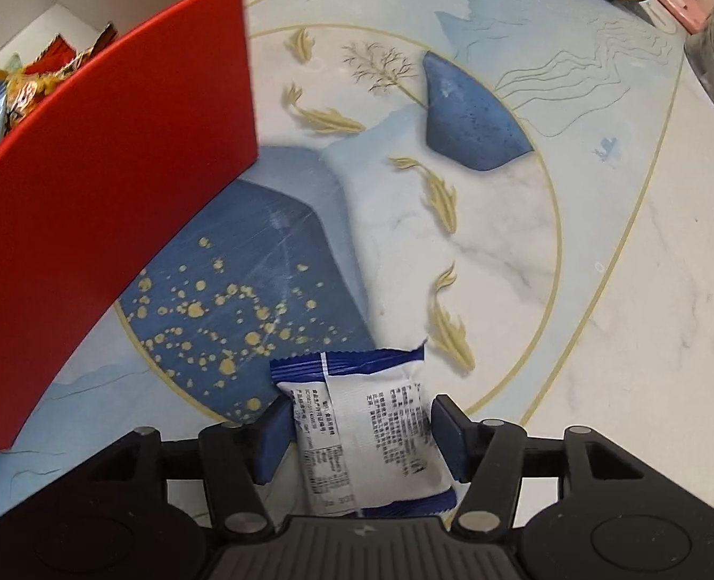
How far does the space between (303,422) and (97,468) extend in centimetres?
8.1

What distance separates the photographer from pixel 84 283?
132 millimetres

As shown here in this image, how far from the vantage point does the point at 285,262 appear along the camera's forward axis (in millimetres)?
180

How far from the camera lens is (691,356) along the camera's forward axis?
0.21m

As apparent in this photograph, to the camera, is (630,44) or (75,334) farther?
(630,44)

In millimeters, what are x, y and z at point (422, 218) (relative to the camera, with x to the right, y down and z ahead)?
(32, -36, 195)

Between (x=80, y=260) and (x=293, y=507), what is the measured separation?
5.29 inches

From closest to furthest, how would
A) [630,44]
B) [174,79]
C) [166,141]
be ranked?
1. [174,79]
2. [166,141]
3. [630,44]

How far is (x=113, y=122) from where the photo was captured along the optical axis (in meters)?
0.09

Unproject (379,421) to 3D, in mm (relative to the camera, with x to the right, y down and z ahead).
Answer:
(8, 49, 142)

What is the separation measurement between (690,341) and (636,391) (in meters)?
0.08

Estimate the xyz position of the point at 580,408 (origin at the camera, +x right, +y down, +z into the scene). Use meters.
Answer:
(0.122, 0.063, 0.186)

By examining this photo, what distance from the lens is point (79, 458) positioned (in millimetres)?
143

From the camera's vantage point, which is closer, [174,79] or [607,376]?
[174,79]

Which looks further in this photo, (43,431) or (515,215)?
(515,215)

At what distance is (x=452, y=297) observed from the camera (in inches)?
7.42

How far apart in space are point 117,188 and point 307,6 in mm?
197

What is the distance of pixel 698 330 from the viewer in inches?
8.46

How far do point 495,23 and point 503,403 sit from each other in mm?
274

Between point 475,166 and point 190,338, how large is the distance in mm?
172

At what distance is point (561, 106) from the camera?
234 millimetres

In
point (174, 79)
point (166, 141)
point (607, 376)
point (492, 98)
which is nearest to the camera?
point (174, 79)

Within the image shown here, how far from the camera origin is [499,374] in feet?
0.60
